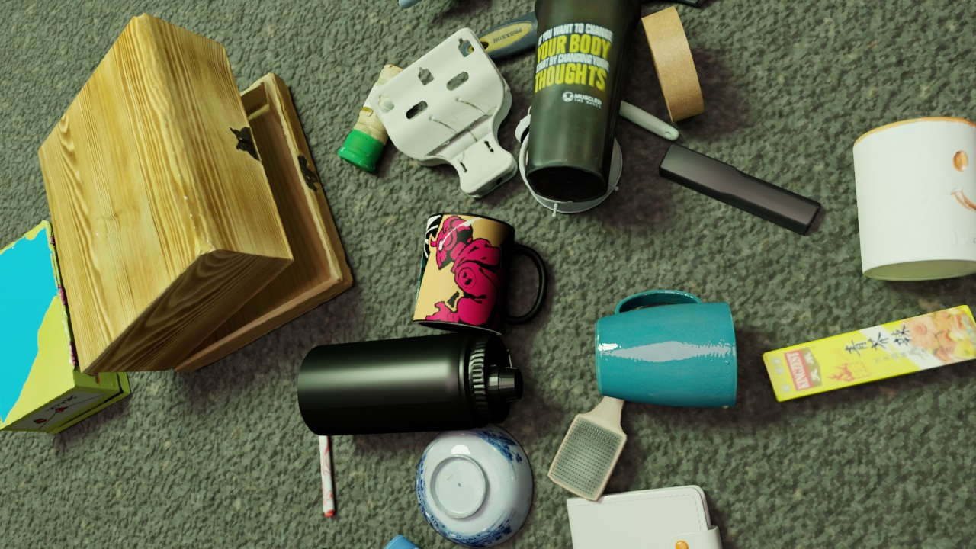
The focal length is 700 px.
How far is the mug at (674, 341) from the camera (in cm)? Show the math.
Opposite edges: (595, 348), (736, 348)
Physical size parallel to the image plane ≈ 11.5 cm
Size in pixels = 736 - 595 = 141 px
Depth = focal length * physical size / size in pixels = 700 * 11.5 / 141 = 57.1 cm
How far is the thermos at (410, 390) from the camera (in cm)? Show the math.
Opposite edges: (297, 392), (522, 377)
Physical size parallel to the image plane ≈ 20.4 cm
Size in pixels = sqrt((522 - 297)^2 + (392 - 377)^2) = 225 px
Depth = focal length * physical size / size in pixels = 700 * 20.4 / 225 = 63.5 cm
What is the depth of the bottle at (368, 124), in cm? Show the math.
Opposite edges: (402, 69), (352, 164)
Physical size parallel to the image plane ≈ 11.4 cm
Size in pixels = sqrt((402 - 352)^2 + (164 - 69)^2) = 107 px
Depth = focal length * physical size / size in pixels = 700 * 11.4 / 107 = 74.6 cm
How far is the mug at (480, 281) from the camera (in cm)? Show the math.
Opposite edges: (419, 276), (548, 276)
Physical size parallel to the image plane ≈ 11.8 cm
Size in pixels = 548 - 419 = 129 px
Depth = focal length * physical size / size in pixels = 700 * 11.8 / 129 = 64.0 cm
